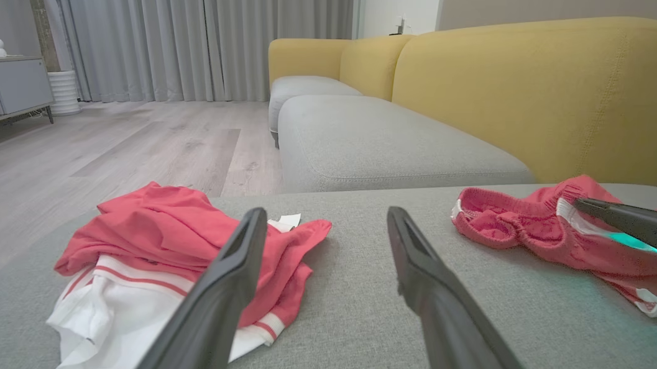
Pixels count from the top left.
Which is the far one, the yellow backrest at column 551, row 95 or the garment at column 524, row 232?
The more distant is the yellow backrest.

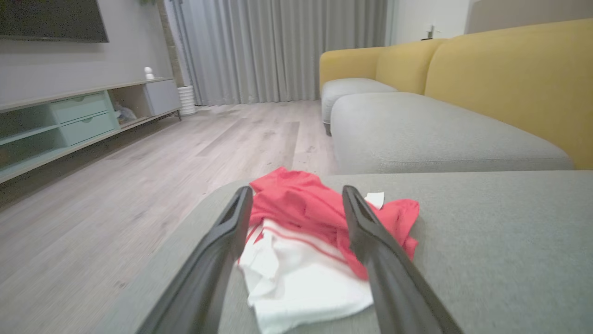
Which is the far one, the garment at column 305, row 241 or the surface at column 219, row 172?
The more distant is the surface at column 219, row 172.

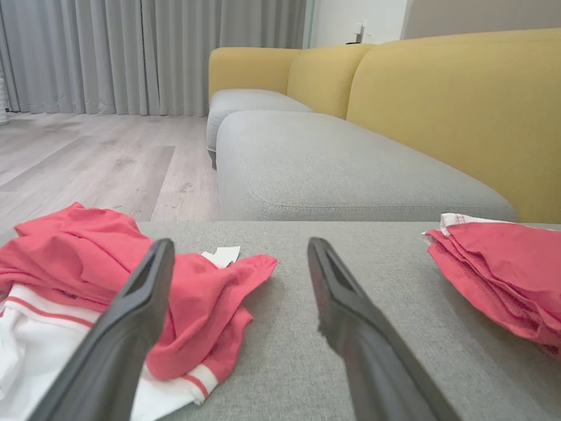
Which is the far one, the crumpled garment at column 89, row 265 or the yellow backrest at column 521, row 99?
The more distant is the yellow backrest.

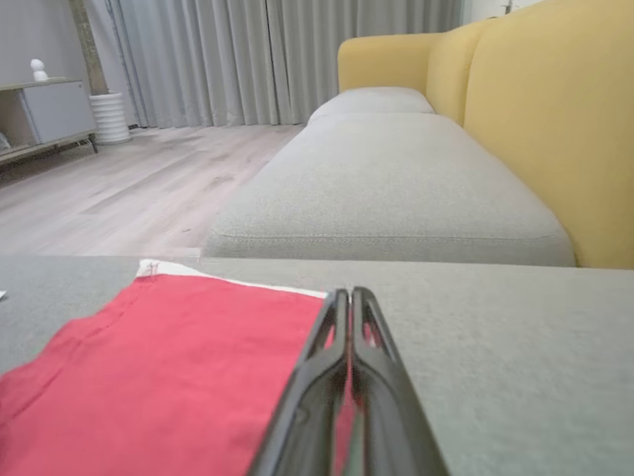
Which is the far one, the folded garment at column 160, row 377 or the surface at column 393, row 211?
The more distant is the surface at column 393, row 211.

